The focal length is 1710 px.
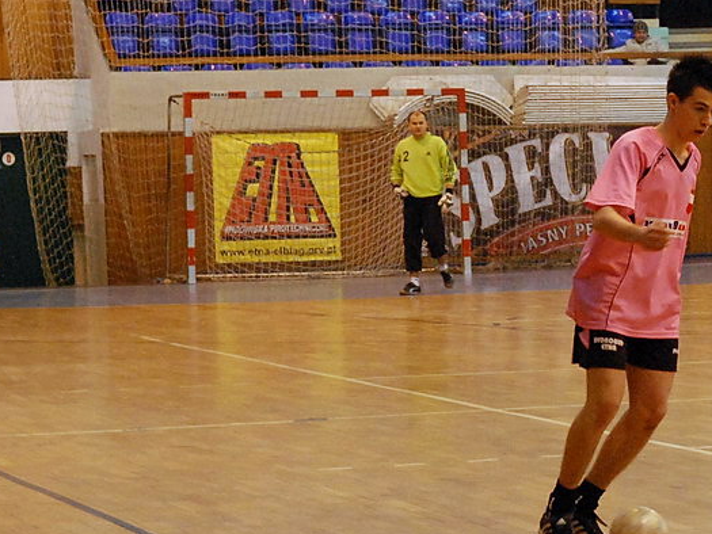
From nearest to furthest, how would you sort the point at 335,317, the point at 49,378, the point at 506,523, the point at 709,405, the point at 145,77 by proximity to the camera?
1. the point at 506,523
2. the point at 709,405
3. the point at 49,378
4. the point at 335,317
5. the point at 145,77

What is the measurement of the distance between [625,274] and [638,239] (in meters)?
0.39

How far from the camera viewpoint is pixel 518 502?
720 centimetres

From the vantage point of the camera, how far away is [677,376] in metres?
11.7

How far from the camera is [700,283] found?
20104 mm

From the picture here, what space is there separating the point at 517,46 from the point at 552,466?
17622 millimetres

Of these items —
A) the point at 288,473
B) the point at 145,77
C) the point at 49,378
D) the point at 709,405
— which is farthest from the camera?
the point at 145,77

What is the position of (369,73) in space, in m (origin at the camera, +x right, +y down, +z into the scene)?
(0.19, -2.69, 23.84)

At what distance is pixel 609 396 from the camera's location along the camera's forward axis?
5.96 m

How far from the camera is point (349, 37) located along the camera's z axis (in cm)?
2475

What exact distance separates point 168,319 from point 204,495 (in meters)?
9.60

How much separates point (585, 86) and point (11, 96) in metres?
8.02

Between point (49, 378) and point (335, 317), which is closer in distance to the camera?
point (49, 378)

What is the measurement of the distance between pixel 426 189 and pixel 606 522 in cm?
1325

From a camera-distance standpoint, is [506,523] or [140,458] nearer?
[506,523]

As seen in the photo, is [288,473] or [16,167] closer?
[288,473]

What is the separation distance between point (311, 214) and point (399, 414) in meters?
13.8

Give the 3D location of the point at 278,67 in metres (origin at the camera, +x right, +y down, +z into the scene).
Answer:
(-1.11, -2.87, 24.59)

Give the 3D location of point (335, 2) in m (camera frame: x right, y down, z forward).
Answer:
(-0.29, -3.84, 24.81)

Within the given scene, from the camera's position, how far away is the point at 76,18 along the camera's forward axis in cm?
2434

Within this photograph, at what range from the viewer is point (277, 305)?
18.5m

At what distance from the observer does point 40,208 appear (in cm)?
2363

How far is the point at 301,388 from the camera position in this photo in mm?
11335
